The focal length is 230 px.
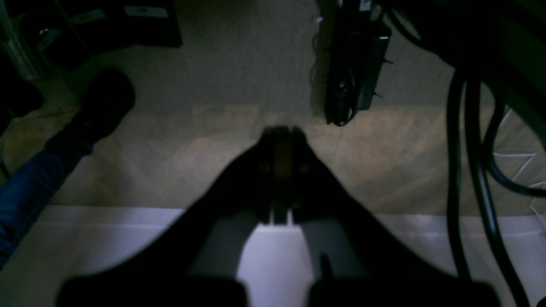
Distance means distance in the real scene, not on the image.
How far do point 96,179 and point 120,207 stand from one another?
0.219 metres

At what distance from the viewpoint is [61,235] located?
1.097 metres

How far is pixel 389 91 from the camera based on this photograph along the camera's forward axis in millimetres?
655

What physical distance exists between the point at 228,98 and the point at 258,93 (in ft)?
0.303

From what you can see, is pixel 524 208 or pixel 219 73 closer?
pixel 219 73

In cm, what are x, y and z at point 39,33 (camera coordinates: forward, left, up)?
(53.9, 57.0, 29.4)

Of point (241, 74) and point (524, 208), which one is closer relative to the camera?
point (241, 74)

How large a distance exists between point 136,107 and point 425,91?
86.9 centimetres

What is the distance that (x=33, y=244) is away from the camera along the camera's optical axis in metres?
1.074

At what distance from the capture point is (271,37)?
56.4 centimetres

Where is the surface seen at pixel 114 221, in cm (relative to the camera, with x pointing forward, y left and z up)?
(112.3, 79.6, -32.1)

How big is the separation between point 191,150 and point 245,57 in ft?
1.375

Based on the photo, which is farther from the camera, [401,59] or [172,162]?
[172,162]

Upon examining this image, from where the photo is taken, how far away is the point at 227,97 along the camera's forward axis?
0.690 m

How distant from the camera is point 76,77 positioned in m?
0.665

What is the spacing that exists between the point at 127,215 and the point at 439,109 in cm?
138.1

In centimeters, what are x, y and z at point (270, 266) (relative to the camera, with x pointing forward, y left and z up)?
(101.2, 3.0, -48.5)

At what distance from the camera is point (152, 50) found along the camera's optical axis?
23.69 inches

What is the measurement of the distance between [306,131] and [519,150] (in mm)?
812

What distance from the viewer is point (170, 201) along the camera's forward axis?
3.670ft

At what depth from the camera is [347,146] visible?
2.652 feet
